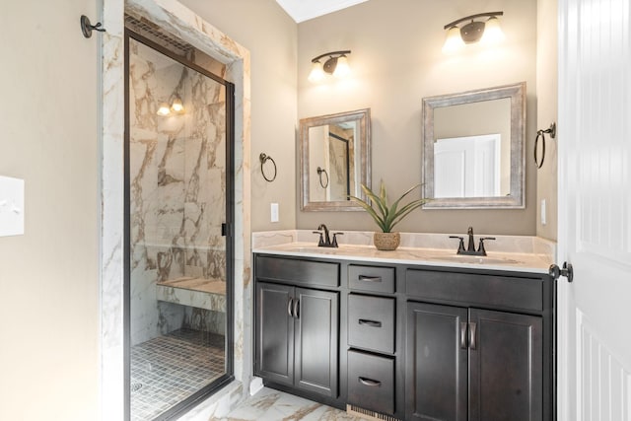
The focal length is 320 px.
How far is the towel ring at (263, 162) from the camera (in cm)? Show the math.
Endpoints: (265, 153), (267, 182)
Physical size ~ 20.4 cm
Size in the image = sqrt((267 - 265)**2 + (182 - 153)**2) = 29 px
Depth = focal length * physical size / size in the image = 320 * 20.4 / 29 = 225.1 cm
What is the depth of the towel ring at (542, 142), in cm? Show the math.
Endpoints: (555, 123), (536, 167)
Physical size ~ 24.2 cm
Size in the image = sqrt((555 - 536)**2 + (167 - 123)**2) = 48 px
Depth = focal length * physical size / size in the image = 320 * 24.2 / 48 = 161.3 cm
